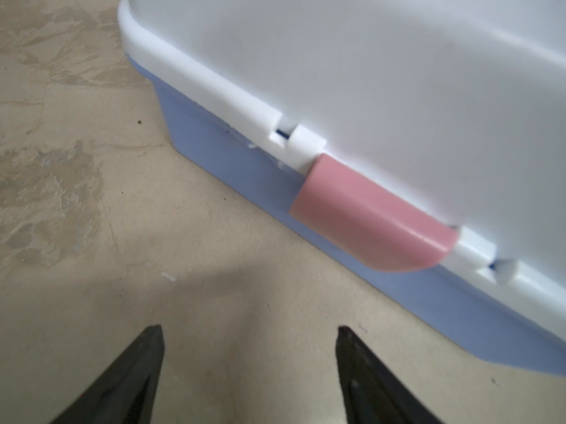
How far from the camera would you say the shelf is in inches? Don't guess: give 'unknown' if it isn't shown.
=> unknown
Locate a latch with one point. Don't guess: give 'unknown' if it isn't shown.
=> (373, 216)
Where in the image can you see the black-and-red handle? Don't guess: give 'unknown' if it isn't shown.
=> unknown
